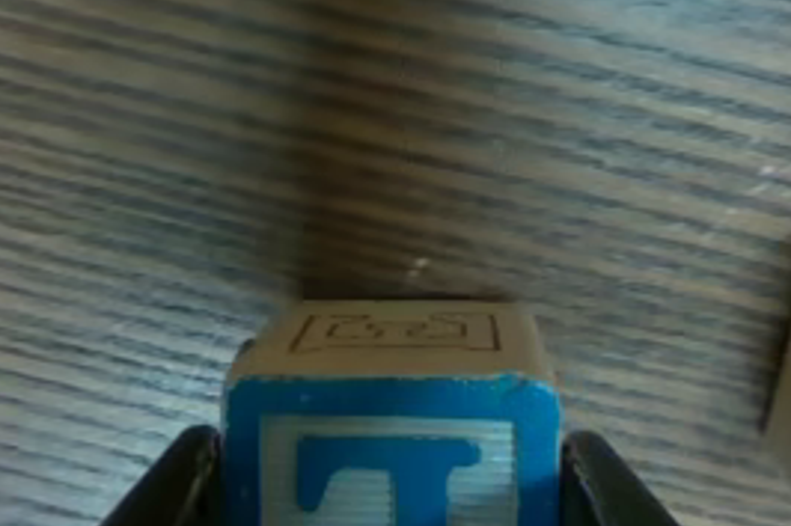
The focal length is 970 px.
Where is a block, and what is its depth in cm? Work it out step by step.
Location: (388, 390)
Endpoints: (227, 485), (557, 485)
Size in pixels = 557 - 227 = 330 px
True size ≈ 2.8 cm
Depth = focal length * true size / size in pixels = 970 * 2.8 / 330 = 8.2 cm
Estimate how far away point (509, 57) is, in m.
0.12
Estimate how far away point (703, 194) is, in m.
0.12
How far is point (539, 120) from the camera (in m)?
0.12
